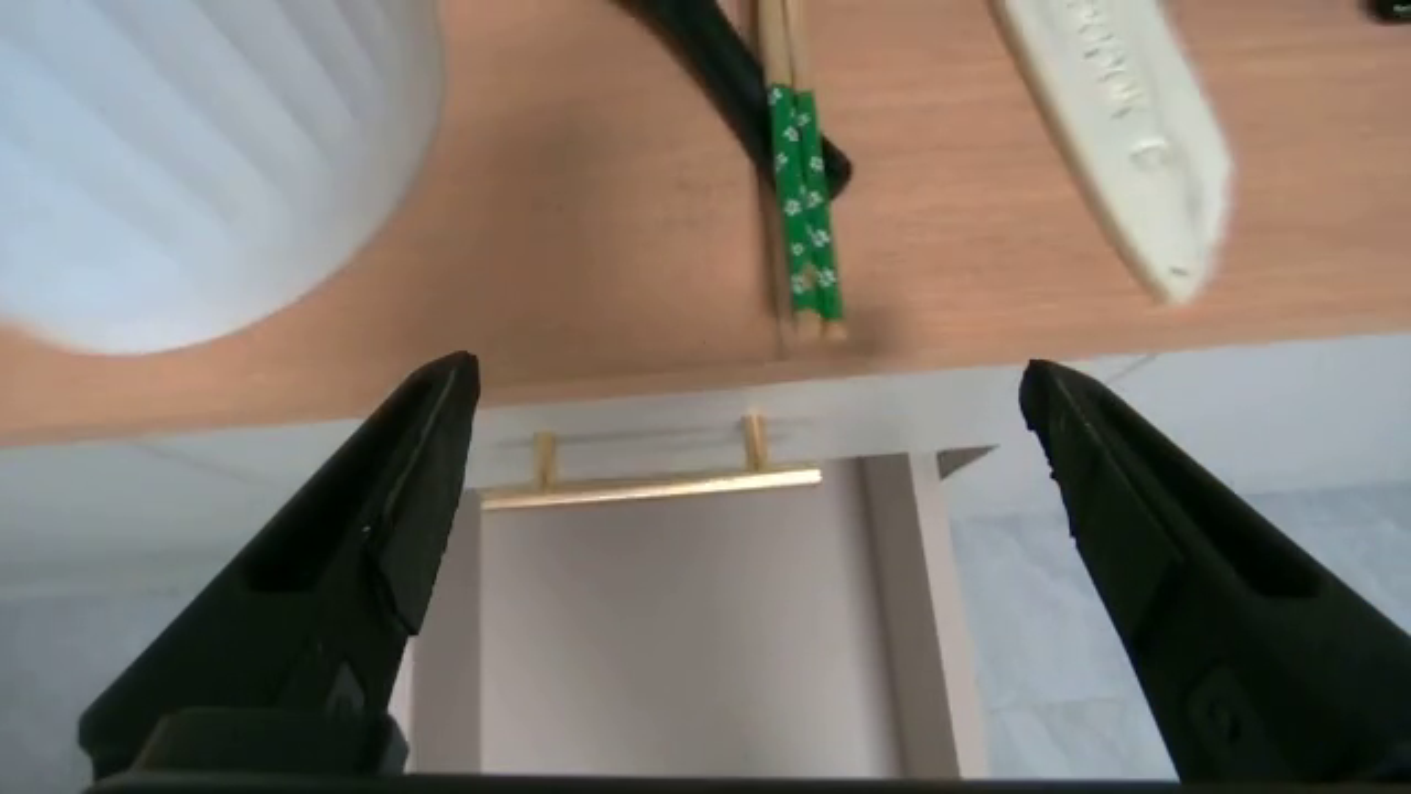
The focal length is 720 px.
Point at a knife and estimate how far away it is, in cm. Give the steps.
Location: (1114, 133)
Edge pixels: (1067, 162), (1205, 93)
Size in the image = √((1205 - 1067)² + (162 - 93)²) = 154 px
True size ≈ 4.6 cm
Distance from the camera = focal length × true size / size in the image = 720 × 4.6 / 154 = 21.5 cm
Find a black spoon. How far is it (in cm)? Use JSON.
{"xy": [695, 54], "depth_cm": 21.7}
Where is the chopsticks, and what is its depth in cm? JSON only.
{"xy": [796, 199], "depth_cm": 19.3}
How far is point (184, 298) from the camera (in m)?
0.20
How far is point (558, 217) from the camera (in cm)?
20.8
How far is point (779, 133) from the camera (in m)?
0.20
